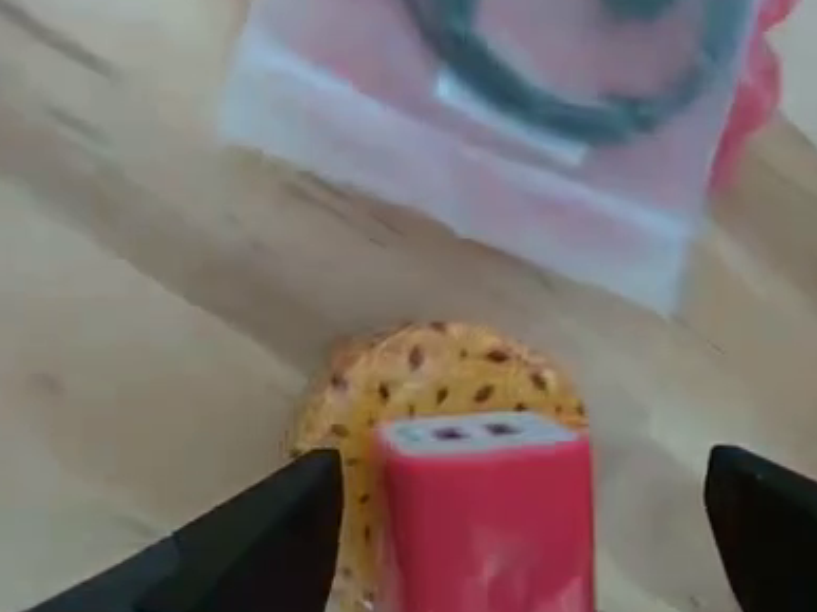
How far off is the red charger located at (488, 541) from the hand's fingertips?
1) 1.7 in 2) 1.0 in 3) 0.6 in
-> 3
